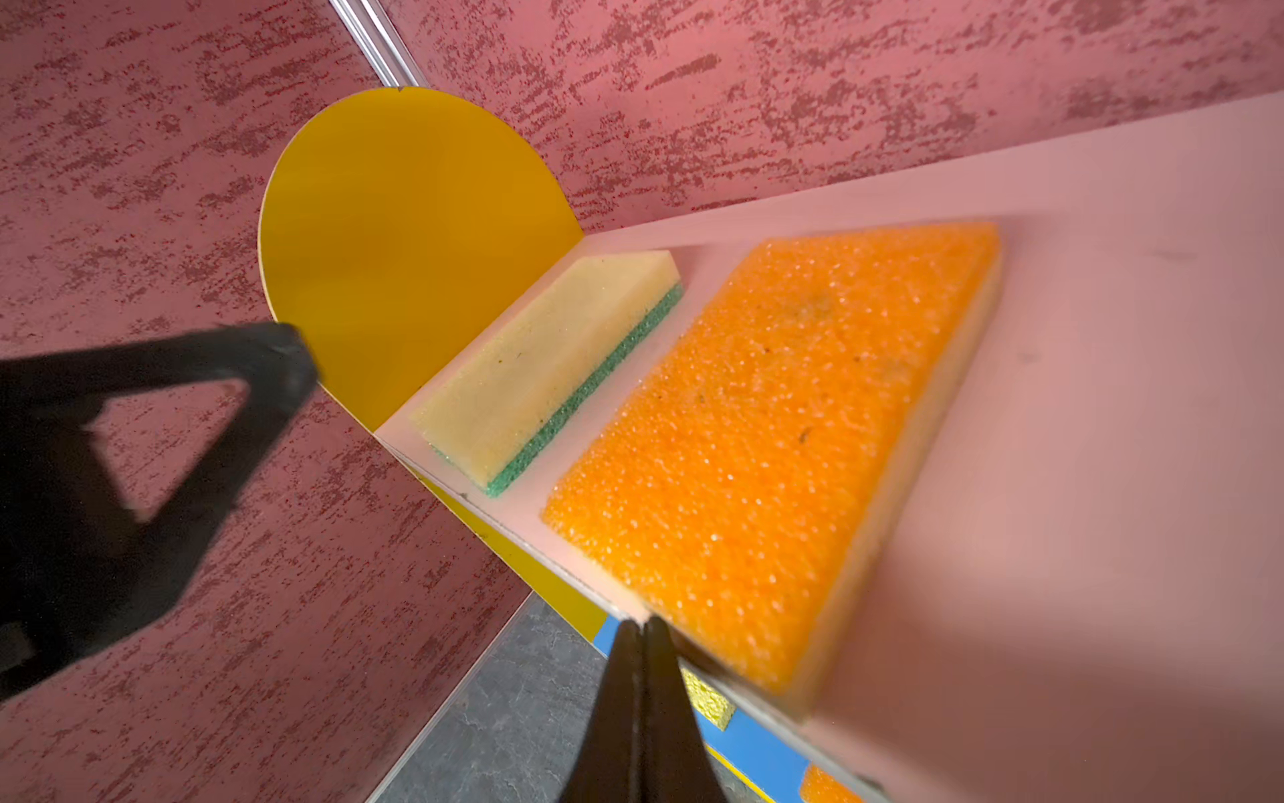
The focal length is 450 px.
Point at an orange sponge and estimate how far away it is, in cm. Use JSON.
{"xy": [719, 497], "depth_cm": 9.9}
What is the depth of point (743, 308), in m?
0.141
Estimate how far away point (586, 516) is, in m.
0.114
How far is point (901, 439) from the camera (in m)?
0.091
